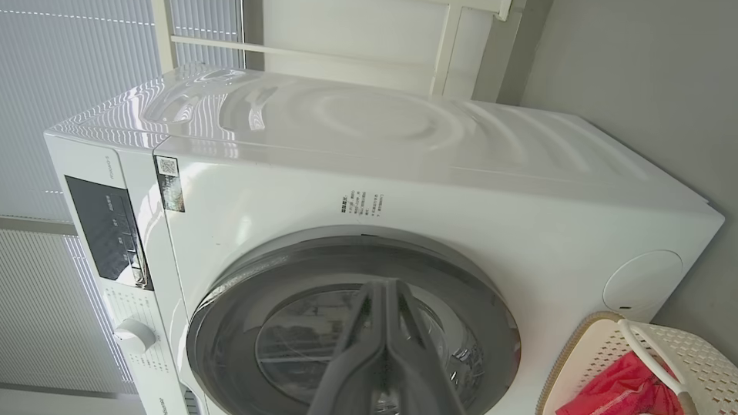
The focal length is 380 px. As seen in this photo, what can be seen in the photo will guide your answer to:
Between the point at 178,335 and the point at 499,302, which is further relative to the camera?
the point at 178,335

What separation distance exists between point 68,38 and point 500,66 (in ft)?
4.36

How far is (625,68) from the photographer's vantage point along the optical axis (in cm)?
78.0

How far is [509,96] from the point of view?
1.25 m

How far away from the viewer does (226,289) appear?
43.6 cm

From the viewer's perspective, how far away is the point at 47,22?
120.5 cm

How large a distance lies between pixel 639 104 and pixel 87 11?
1.47 meters

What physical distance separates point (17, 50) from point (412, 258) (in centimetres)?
152.3

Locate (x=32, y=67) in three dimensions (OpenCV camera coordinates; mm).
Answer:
(-1083, -451, 1252)

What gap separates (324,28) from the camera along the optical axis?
1179mm

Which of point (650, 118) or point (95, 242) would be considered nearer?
point (95, 242)

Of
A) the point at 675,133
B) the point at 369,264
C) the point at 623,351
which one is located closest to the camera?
the point at 369,264

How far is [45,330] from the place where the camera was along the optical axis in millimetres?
1668

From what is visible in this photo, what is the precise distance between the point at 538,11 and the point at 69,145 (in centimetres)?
114.8

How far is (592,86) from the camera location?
890 millimetres

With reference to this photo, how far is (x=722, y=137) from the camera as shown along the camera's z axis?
0.53 m

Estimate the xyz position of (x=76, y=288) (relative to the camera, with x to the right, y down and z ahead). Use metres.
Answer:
(-1.259, 0.344, 1.578)

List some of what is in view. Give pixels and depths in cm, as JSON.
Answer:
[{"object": "cream basket", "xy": [736, 414], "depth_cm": 34.4}, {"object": "washing machine", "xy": [419, 183], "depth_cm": 43.0}]
